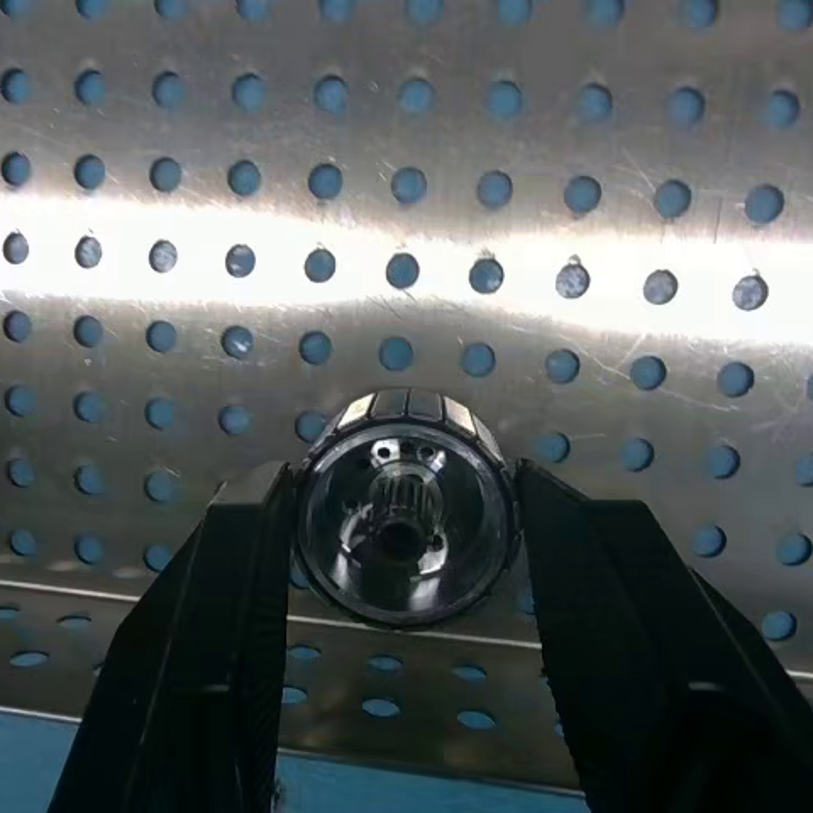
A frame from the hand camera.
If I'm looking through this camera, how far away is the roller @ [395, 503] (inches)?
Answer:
I'd estimate 3.9 in.
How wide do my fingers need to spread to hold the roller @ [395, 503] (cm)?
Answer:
Approximately 3.2 cm.
